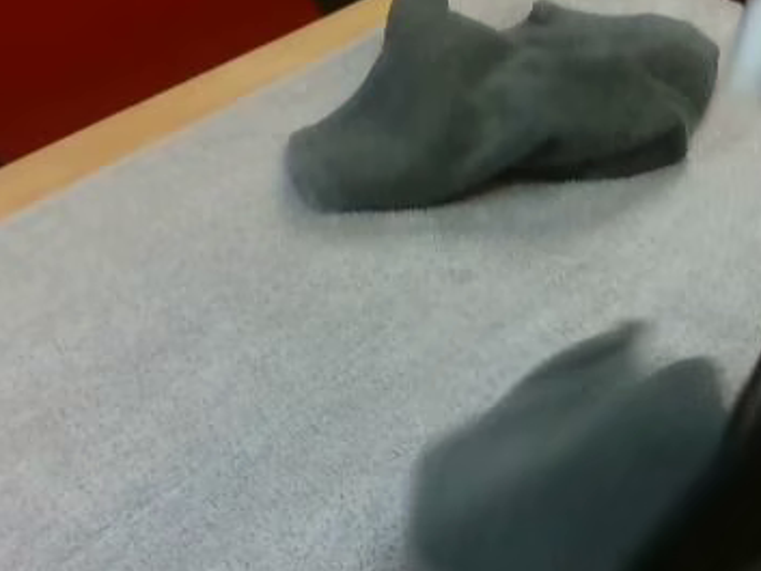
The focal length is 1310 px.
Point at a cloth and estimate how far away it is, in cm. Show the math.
Location: (574, 93)
Endpoints: (363, 83), (684, 155)
Size in the image = √((684 − 363)² + (155 − 83)²) = 329 px
Actual size ≈ 17.1 cm
Distance = focal length × actual size / size in the image = 1310 × 17.1 / 329 = 68.1 cm
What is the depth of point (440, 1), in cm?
69.2
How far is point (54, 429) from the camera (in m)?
0.572
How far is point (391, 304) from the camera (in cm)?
62.6
